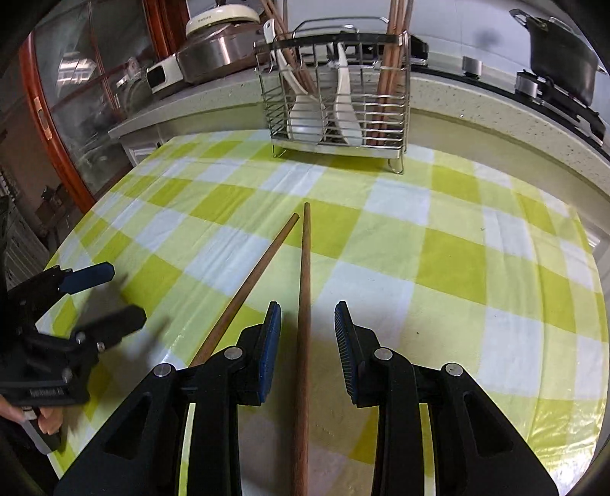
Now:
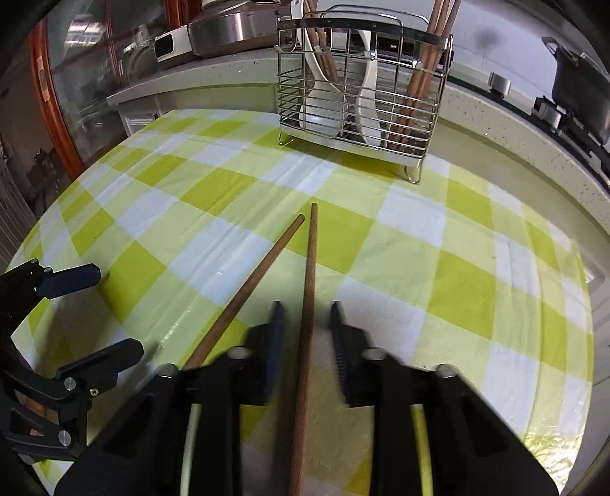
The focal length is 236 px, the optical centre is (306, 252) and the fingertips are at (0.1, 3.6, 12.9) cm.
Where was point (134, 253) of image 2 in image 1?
[153, 264]
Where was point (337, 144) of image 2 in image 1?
[323, 148]
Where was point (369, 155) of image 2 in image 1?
[353, 154]
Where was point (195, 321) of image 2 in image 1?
[209, 310]
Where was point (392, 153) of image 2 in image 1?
[373, 149]
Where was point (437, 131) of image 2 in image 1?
[415, 122]
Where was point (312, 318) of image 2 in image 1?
[309, 302]
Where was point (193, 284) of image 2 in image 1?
[206, 281]
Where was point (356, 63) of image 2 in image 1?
[330, 72]
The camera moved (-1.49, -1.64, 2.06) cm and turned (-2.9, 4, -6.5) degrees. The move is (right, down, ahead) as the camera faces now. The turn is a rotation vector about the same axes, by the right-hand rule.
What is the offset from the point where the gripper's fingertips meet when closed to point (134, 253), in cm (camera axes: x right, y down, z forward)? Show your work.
In image 1: (153, 264)
Lens distortion: too large to triangulate
Depth ~ 15.8 cm
Right of the camera ~ -14.3 cm
Down from the camera ~ 0.1 cm
From the fingertips = (right, down, depth) - fingertips = (-14.3, 0.1, 15.8) - (0.1, 3.6, 12.9) = (-14.4, -3.5, 2.9) cm
Would the fingertips close on that exact spot? no
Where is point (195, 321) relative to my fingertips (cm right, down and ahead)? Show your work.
In image 1: (209, 310)
Lens distortion: too large to triangulate
Depth ~ 12.7 cm
Right of the camera ~ -6.8 cm
Down from the camera ~ 4.2 cm
From the fingertips = (right, down, depth) - fingertips = (-6.8, 4.2, 12.7) - (0.1, 3.6, 12.9) = (-6.9, 0.6, -0.2) cm
Would the fingertips close on that exact spot? no
